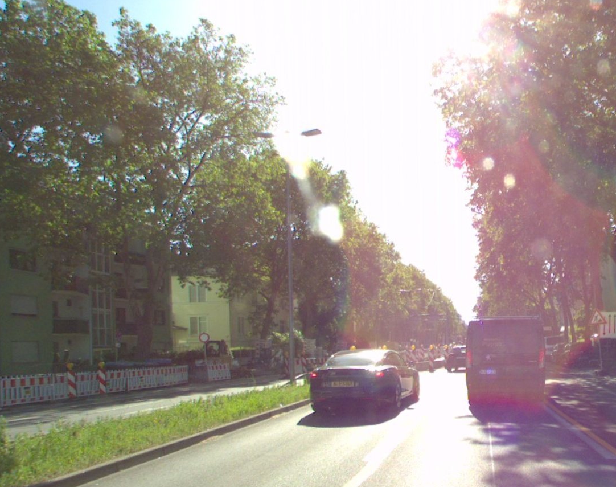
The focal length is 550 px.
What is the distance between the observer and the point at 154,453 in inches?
327

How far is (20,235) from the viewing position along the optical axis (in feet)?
109

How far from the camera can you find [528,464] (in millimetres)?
6151

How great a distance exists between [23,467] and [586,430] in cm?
777

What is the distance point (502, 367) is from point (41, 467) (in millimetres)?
9141

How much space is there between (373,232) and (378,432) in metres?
51.3

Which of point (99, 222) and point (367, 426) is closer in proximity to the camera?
point (367, 426)

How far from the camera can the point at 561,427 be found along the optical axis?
28.9ft

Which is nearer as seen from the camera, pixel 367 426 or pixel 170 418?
pixel 367 426

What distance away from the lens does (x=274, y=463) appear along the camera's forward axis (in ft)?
24.0

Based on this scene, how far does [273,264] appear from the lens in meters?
51.7

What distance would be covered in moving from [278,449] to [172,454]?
1.46 meters

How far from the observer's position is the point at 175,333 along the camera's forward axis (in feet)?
221

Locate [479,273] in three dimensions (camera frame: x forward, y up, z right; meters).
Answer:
(65.32, -3.14, 20.65)

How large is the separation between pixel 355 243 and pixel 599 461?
4526 centimetres

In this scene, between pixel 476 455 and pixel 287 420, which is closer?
pixel 476 455

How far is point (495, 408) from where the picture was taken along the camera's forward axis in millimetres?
11844

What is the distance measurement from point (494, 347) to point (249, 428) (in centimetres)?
586

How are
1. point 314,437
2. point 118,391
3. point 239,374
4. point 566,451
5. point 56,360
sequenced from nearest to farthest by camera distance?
point 566,451 < point 314,437 < point 118,391 < point 239,374 < point 56,360

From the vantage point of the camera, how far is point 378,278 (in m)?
59.6

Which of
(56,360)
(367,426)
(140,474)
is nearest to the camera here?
(140,474)

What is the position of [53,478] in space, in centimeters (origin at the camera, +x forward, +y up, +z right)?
(703, -265, -272)

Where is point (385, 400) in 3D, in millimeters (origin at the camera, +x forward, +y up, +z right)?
(11552, -3245, 1626)
